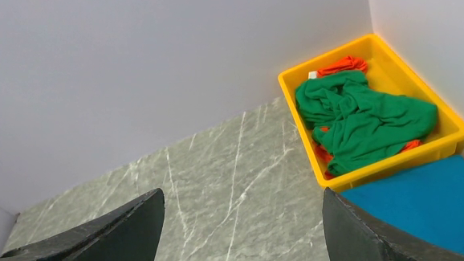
1. Which lies at the greater depth: the blue cloth at (441, 201) or the yellow bin at (389, 75)? Tell me briefly.
the yellow bin
2. Estimate the yellow bin at (389, 75)'s real width, not how big it looks in the image. A rough figure will do. Tell me briefly.
Roughly 24 centimetres.
3. What depth would a depth sensor at the camera report for the fabric at (348, 63)? A rough figure will do. Tell me briefly.
About 75 centimetres.
